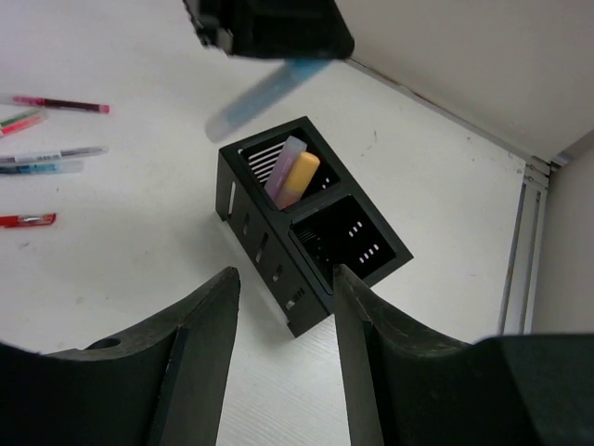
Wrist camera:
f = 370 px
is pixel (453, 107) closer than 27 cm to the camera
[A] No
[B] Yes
A
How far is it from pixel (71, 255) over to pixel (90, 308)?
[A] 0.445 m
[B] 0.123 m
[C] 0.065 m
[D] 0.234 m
C
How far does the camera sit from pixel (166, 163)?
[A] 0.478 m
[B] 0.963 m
A
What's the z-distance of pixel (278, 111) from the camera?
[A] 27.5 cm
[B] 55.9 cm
B
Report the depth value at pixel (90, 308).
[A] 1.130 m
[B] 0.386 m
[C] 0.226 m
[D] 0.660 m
B
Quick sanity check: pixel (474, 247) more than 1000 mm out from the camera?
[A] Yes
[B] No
B
